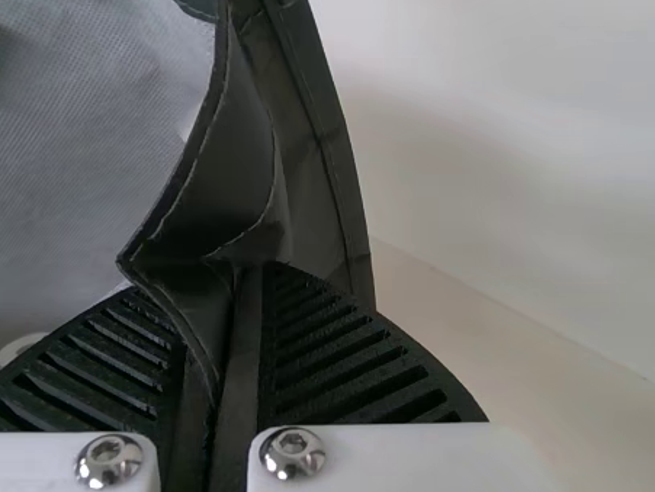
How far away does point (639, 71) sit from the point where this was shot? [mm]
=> The camera is 270 mm from point (639, 71).
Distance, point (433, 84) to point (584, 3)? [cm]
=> About 10.3 cm apart.
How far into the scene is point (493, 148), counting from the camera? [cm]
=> It's roughly 36.1 cm from the lens.
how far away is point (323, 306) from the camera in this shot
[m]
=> I'd estimate 0.104 m.
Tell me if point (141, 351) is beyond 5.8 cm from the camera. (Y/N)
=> Y
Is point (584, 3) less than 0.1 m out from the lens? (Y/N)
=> N
